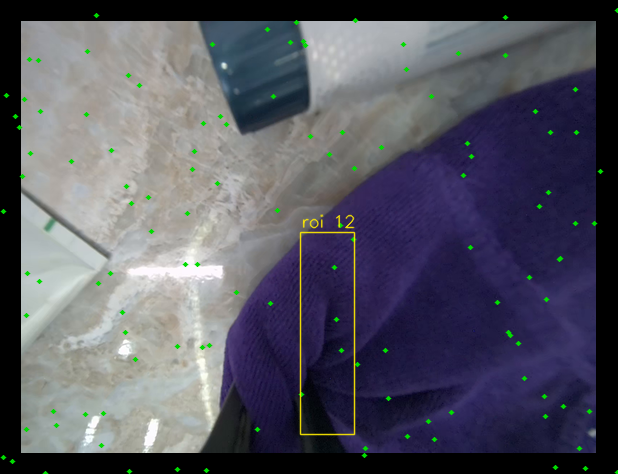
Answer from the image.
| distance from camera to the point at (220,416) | 0.067 meters |
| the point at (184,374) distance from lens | 0.118 meters |
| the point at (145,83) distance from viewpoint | 0.073 meters |
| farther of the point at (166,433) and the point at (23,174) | the point at (166,433) |
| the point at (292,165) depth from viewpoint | 0.087 meters |
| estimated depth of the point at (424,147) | 0.089 meters |
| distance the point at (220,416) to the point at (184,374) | 0.066 meters |
